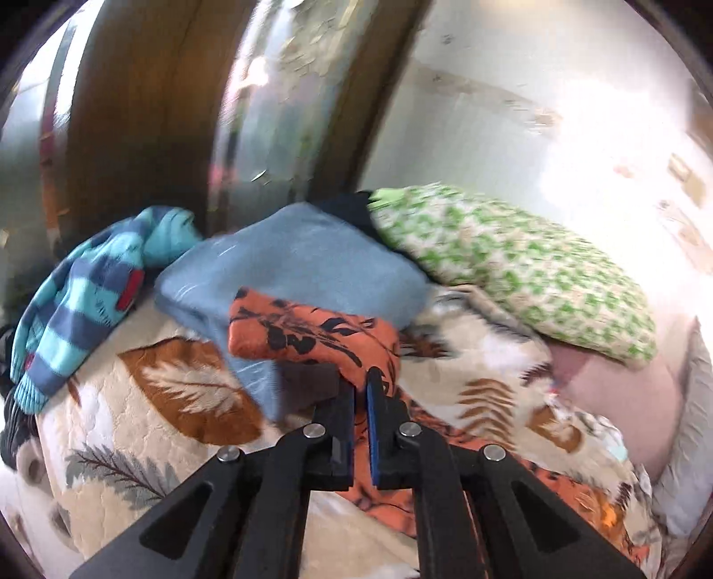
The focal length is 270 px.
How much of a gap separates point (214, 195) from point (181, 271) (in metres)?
0.57

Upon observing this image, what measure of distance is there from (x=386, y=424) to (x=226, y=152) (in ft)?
2.64

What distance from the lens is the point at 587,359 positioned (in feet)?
1.40

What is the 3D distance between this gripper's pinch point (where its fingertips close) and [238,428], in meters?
0.15

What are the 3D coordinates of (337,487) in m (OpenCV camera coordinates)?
(-0.006, 0.053, 0.067)

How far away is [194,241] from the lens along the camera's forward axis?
292 millimetres

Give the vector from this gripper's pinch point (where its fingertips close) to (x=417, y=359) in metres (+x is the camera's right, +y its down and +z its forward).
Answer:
(0.084, 0.038, 0.235)

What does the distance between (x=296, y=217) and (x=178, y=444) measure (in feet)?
1.11

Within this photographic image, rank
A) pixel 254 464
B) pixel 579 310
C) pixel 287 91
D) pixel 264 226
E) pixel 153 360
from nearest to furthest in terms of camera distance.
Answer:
1. pixel 254 464
2. pixel 153 360
3. pixel 264 226
4. pixel 579 310
5. pixel 287 91

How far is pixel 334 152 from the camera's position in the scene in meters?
0.87

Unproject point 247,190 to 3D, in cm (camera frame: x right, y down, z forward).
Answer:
(-34.3, -36.8, 75.9)

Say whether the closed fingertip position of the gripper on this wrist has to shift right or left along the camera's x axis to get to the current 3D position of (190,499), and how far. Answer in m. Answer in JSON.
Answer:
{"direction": "left", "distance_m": 0.043}

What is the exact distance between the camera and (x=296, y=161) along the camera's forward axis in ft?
2.65

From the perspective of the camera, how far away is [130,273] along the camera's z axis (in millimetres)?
220

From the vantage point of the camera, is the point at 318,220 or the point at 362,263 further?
the point at 318,220

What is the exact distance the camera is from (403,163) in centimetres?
97.3

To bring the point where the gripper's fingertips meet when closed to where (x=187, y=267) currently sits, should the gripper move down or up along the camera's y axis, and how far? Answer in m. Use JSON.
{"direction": "up", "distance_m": 0.078}

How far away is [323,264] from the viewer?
345mm

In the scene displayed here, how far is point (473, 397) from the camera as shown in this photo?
1.138ft

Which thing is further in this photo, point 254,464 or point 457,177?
point 457,177

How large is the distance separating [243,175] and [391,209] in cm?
51.9

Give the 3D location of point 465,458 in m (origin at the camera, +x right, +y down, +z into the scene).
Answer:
(0.033, 0.045, 0.068)

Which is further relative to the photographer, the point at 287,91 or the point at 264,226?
the point at 287,91

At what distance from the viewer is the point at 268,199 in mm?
838

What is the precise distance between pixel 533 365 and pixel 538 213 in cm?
53.4

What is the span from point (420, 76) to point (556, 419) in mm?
1188

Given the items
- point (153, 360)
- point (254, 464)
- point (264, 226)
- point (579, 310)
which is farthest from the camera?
point (579, 310)
